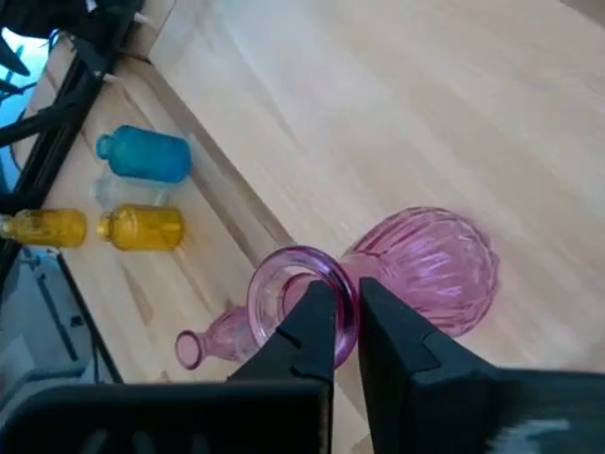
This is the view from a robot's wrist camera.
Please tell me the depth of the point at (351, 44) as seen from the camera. 252mm
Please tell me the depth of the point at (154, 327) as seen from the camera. 579mm
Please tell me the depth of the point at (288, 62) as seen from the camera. 277mm
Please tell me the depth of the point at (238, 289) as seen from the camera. 494mm
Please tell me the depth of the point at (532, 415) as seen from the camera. 35mm
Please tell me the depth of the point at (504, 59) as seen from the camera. 205mm
